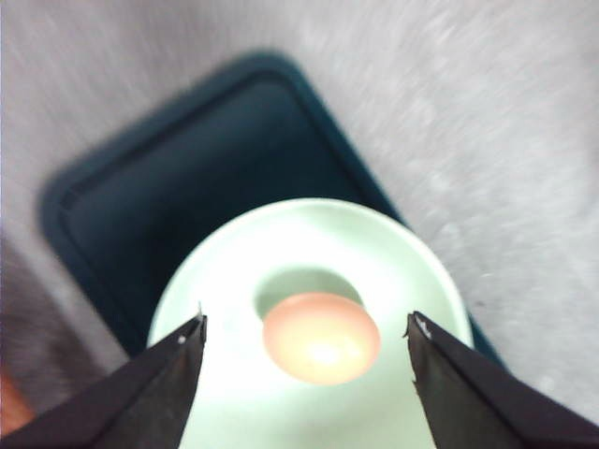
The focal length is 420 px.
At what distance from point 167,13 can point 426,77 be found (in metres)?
0.15

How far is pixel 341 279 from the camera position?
0.765ft

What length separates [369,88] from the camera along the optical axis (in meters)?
0.25

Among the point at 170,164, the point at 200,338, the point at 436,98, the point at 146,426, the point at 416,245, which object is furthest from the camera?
the point at 436,98

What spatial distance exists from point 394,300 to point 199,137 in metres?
0.14

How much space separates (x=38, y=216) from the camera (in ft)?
0.74

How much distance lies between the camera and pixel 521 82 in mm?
263

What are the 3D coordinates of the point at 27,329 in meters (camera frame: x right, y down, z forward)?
(-0.149, 0.056, 0.224)

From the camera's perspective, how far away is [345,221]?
196 millimetres

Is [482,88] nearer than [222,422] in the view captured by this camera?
No

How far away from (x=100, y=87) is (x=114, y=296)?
116 millimetres

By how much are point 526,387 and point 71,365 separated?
222 millimetres

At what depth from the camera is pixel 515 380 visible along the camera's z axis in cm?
8.9

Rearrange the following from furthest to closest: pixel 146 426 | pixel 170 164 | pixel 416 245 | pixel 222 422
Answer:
1. pixel 170 164
2. pixel 222 422
3. pixel 416 245
4. pixel 146 426

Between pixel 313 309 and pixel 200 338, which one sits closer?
pixel 200 338

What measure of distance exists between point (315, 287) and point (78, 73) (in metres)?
0.18

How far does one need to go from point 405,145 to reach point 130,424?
21.2 centimetres

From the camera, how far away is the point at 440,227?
0.25 metres

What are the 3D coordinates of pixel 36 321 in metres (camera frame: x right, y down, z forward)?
(-0.144, 0.051, 0.225)

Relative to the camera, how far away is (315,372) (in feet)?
0.71

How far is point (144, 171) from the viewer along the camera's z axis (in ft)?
0.77

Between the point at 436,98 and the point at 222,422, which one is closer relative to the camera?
the point at 222,422

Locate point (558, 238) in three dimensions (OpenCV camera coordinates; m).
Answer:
(0.150, 0.009, 0.260)
